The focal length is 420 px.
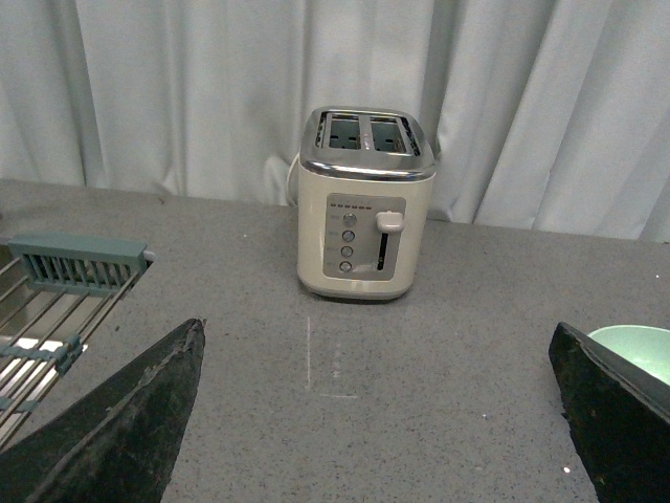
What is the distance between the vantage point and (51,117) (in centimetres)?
70.7

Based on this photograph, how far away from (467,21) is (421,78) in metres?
0.091

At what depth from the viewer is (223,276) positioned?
1.852 feet

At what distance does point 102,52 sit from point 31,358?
17.91 inches

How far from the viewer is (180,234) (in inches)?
25.81

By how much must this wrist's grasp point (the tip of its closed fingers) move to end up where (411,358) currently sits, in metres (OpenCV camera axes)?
(0.075, 0.093, 0.358)

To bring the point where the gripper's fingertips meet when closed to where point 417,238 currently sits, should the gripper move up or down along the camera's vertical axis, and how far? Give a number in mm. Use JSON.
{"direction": "up", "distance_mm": 41}

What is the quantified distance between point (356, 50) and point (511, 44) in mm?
218

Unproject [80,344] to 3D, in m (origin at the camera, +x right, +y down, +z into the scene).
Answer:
(-0.298, 0.101, 0.485)

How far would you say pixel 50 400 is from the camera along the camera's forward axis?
389 millimetres

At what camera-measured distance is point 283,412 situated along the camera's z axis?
0.392 metres

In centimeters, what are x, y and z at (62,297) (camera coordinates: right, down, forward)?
(-40.0, 5.8, 60.9)

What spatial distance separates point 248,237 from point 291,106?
0.220m

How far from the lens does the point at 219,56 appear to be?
2.075ft

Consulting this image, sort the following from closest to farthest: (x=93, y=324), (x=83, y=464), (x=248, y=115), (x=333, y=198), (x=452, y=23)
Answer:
(x=83, y=464)
(x=333, y=198)
(x=93, y=324)
(x=452, y=23)
(x=248, y=115)

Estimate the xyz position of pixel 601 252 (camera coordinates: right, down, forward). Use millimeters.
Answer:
(436, -9, 678)

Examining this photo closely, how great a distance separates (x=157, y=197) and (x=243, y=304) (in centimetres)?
36.4

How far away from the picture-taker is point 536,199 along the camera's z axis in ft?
2.262

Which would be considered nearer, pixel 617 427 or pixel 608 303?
pixel 617 427

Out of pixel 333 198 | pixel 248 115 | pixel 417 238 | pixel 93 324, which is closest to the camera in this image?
pixel 333 198

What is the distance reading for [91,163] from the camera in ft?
2.523

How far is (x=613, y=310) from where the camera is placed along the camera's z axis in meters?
0.553

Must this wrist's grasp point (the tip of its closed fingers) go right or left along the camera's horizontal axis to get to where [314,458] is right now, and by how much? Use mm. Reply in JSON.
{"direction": "left", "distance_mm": 27}

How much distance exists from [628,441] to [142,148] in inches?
30.99

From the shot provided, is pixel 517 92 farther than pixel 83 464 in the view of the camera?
Yes

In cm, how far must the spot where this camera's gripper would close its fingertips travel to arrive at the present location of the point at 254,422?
32.0

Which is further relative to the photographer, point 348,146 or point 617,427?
point 348,146
